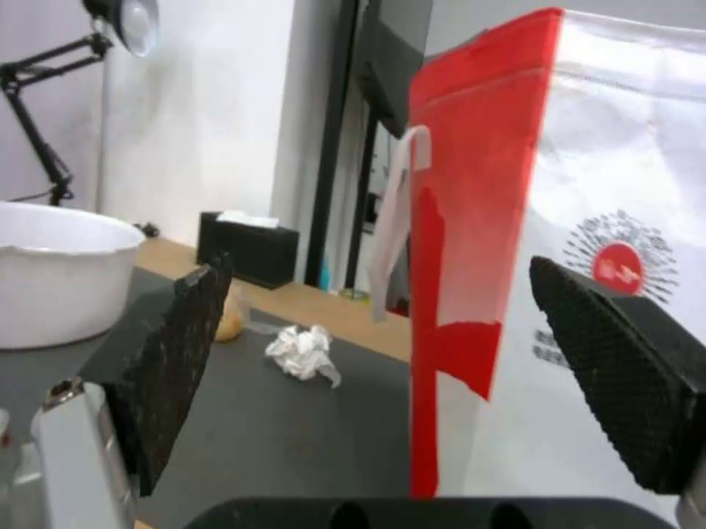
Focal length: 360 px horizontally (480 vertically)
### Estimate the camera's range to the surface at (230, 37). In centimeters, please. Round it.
92cm

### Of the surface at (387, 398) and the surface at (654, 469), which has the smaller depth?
the surface at (654, 469)

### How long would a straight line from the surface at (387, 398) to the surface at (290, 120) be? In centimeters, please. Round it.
68cm

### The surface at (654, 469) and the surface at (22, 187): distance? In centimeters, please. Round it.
142cm

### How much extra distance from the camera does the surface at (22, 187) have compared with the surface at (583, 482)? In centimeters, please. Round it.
86cm

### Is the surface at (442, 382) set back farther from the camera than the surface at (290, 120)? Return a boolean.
false

